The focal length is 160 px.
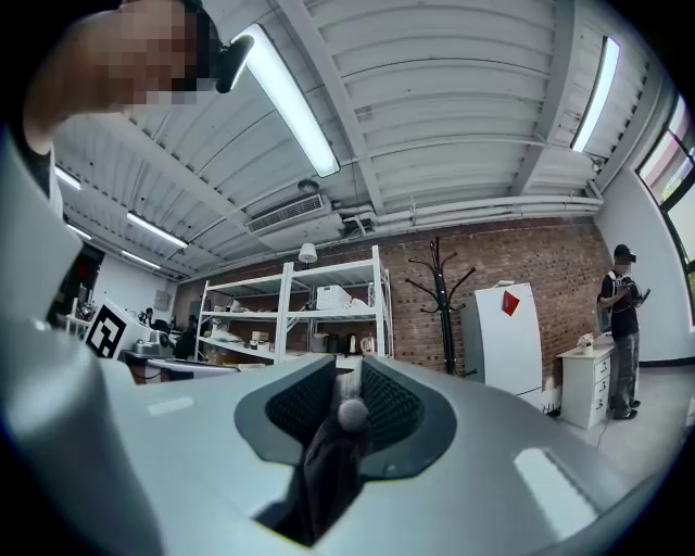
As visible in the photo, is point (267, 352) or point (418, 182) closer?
point (267, 352)

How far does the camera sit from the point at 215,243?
9.429 feet

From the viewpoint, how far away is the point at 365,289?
1.988 m

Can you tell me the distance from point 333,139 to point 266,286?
185.5 centimetres

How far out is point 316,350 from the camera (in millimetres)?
1634

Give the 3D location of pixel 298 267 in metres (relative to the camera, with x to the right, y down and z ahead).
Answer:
(-0.831, -0.136, 2.550)

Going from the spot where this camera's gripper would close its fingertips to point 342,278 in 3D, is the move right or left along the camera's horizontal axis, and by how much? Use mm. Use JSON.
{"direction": "left", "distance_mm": 75}

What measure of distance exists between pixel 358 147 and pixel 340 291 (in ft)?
4.379

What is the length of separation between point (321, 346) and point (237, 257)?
10.430 ft

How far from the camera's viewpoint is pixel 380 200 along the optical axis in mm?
1918

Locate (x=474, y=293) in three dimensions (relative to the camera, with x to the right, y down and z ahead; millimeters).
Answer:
(965, 137, 1099)

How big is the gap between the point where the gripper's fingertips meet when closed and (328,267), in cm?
143.9

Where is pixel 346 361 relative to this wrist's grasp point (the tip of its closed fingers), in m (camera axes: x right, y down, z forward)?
(-0.018, 0.635, 1.134)

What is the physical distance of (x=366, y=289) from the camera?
1983mm

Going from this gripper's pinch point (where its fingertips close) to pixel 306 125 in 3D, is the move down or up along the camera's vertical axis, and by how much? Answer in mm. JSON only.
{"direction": "up", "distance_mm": 1061}

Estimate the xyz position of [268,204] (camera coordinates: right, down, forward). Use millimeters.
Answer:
(-1126, -991, 2033)

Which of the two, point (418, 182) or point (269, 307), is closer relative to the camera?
point (418, 182)

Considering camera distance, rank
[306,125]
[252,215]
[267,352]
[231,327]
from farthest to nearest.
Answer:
[231,327] → [252,215] → [267,352] → [306,125]

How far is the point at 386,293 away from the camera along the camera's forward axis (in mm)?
1832

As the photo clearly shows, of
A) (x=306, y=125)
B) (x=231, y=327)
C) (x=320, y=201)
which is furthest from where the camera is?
(x=231, y=327)

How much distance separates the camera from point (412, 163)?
4.870 feet

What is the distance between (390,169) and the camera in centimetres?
158.4

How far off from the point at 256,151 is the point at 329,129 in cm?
76.7

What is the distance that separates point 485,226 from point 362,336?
2103 mm

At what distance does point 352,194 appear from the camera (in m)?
1.938

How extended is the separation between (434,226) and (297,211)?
1660 millimetres

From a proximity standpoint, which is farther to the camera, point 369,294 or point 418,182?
point 418,182
